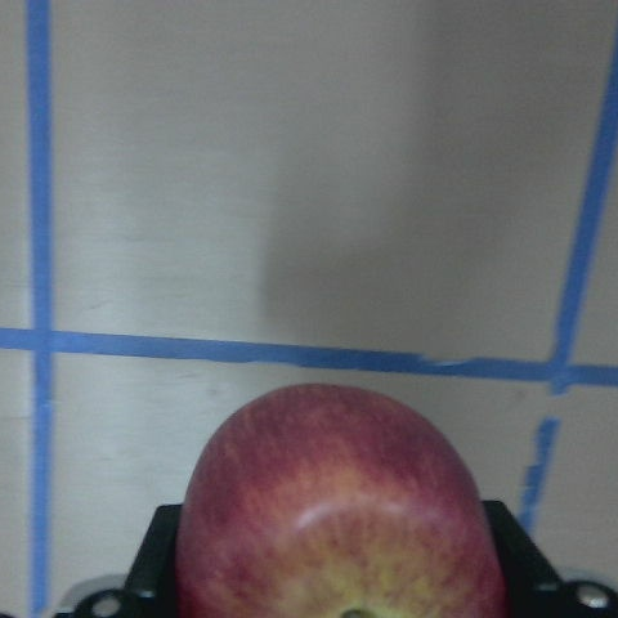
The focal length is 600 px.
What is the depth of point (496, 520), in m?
0.137
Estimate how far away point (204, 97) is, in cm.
24.6
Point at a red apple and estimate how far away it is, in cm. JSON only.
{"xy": [334, 507], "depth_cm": 11.5}
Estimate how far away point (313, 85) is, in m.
0.245
